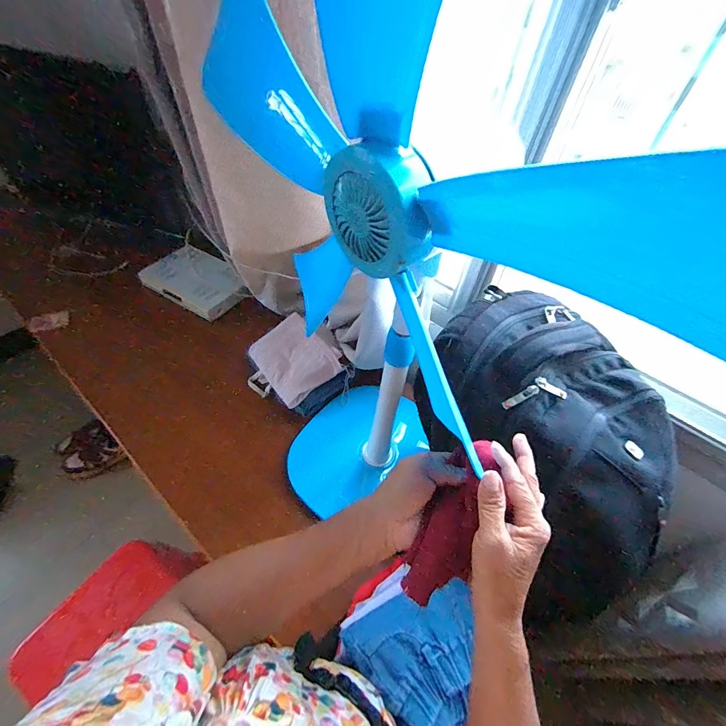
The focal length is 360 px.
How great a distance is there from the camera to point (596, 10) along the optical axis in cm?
38.1

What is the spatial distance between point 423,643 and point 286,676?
235mm

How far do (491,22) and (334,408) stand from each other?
2.198ft

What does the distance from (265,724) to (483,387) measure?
36.8 centimetres

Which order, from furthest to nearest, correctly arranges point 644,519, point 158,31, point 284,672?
point 158,31 → point 644,519 → point 284,672

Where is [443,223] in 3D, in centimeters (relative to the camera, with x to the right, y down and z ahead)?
(5.0, -8.6, 22.5)

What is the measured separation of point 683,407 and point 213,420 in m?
1.075

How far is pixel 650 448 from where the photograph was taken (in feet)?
1.457

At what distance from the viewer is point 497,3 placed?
0.486m

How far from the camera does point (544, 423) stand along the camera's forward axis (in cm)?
42.6

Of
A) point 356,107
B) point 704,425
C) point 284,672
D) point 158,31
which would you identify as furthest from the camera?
point 704,425

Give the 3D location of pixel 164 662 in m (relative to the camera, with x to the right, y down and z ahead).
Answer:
(-0.134, 0.204, 0.248)

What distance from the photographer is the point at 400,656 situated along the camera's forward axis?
448 mm

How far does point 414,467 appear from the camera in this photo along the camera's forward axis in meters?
0.334

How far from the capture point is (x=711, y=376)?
27.95 inches

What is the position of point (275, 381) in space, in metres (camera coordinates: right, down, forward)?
(-0.190, 0.040, 0.790)

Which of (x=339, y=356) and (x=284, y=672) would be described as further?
(x=339, y=356)

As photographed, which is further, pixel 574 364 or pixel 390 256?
pixel 574 364

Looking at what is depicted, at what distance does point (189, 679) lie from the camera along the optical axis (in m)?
0.250

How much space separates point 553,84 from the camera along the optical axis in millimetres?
434

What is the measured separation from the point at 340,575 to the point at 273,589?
0.062 meters

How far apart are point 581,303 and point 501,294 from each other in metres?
0.500

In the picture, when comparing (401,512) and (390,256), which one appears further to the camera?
(401,512)
